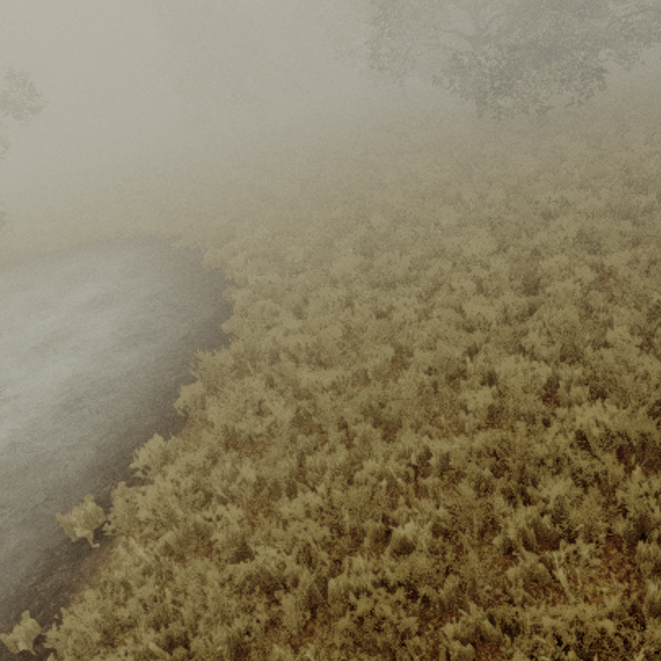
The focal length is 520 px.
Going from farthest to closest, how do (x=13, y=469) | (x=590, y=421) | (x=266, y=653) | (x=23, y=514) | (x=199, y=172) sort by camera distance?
1. (x=199, y=172)
2. (x=13, y=469)
3. (x=23, y=514)
4. (x=590, y=421)
5. (x=266, y=653)

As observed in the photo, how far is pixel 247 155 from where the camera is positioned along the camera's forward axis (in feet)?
98.5

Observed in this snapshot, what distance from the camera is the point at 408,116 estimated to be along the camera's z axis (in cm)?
3009

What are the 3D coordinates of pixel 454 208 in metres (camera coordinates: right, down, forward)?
(3.46, -3.46, 14.12)

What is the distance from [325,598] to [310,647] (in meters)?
0.83

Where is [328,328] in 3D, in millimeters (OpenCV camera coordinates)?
(-14, -84, 9137)

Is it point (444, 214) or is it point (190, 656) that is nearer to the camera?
point (190, 656)

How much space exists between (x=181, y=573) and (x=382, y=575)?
2092 millimetres

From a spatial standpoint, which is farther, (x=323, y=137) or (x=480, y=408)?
(x=323, y=137)

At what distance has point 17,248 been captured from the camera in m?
20.7

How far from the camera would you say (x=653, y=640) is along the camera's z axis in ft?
13.1

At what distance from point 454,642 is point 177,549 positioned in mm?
3187

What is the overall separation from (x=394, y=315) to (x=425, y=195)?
817 centimetres

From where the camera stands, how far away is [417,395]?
22.9ft

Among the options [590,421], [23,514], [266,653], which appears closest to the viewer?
[266,653]

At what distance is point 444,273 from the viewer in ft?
33.8

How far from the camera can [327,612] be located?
207 inches

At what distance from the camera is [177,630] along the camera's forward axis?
5.20 metres

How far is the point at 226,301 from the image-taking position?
40.9 ft

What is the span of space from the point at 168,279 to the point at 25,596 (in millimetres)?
9567

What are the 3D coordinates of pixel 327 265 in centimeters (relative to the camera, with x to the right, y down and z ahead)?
(-6, -159, 1208)
